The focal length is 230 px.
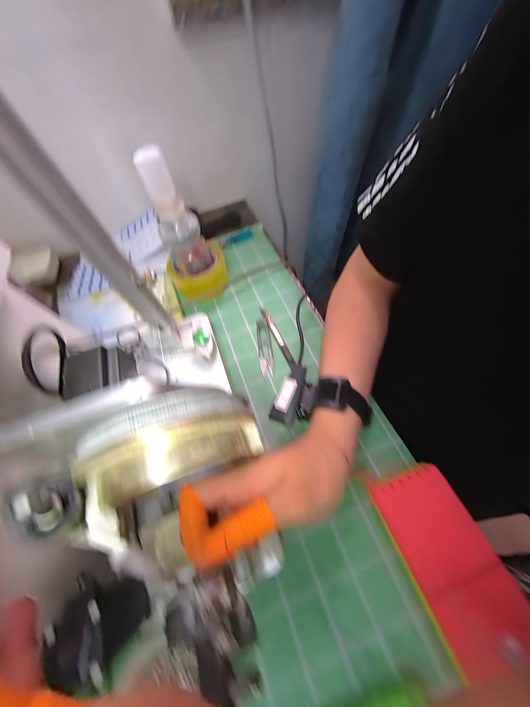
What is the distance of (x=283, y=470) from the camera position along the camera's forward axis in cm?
16.4

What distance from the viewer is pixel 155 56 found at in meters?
0.354

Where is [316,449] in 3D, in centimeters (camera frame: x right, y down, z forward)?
(4.2, 7.7, 18.1)

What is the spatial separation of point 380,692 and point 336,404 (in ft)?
0.839

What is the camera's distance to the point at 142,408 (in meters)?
0.124

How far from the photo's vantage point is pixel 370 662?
0.212 meters

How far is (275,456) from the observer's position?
177 mm

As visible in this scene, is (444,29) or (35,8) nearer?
(35,8)

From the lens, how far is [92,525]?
0.124 meters

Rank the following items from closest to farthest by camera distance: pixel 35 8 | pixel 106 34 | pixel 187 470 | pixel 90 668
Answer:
1. pixel 187 470
2. pixel 90 668
3. pixel 35 8
4. pixel 106 34

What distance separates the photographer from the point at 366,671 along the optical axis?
0.686 ft

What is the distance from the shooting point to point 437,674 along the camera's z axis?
0.200 meters

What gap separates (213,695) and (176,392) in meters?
0.162

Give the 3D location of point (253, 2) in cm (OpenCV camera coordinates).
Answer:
(-1.6, -46.4, 29.8)

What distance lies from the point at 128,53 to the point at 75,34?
64 millimetres

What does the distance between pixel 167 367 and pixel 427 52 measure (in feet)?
2.137

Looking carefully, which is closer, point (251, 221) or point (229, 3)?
point (229, 3)

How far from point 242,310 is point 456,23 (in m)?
0.529

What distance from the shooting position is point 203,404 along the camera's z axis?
138mm

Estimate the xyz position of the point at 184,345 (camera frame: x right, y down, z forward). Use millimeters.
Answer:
(-127, -12, 356)

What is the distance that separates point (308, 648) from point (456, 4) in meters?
0.824

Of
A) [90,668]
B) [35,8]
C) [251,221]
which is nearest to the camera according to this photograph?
[90,668]

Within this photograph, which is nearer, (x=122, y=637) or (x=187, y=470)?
(x=187, y=470)
